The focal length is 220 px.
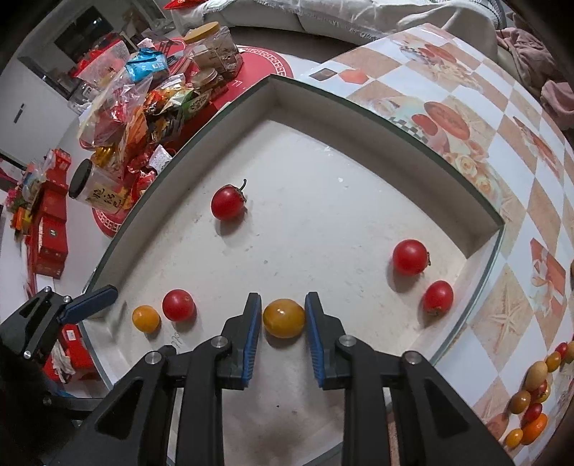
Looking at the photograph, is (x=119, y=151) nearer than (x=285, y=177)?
No

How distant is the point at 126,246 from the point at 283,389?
16.5cm

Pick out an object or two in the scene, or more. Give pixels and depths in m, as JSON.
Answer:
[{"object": "yellow-orange tomato", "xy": [284, 318], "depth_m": 0.112}, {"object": "small orange tomato", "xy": [146, 318], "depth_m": 0.135}, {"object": "red tomato", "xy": [178, 305], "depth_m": 0.128}, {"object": "shallow white tray", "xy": [377, 122], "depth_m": 0.119}]

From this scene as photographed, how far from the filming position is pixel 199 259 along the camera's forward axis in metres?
0.153

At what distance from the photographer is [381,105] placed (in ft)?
0.511

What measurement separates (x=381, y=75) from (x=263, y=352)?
0.906 feet

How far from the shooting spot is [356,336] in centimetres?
12.1

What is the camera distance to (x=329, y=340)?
8.0 cm

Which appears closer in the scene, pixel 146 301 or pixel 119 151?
pixel 146 301

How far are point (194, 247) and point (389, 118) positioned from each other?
19.3cm

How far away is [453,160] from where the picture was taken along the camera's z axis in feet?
0.430

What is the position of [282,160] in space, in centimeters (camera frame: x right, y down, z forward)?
(0.0, -6.4, 15.8)

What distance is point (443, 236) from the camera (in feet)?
0.399

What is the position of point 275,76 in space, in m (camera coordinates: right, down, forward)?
(-0.005, -0.138, 0.142)

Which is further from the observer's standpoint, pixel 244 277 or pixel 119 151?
pixel 119 151

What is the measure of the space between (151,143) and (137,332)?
438 mm

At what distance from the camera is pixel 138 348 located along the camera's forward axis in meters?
0.149

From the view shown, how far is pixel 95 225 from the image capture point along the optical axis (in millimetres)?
518
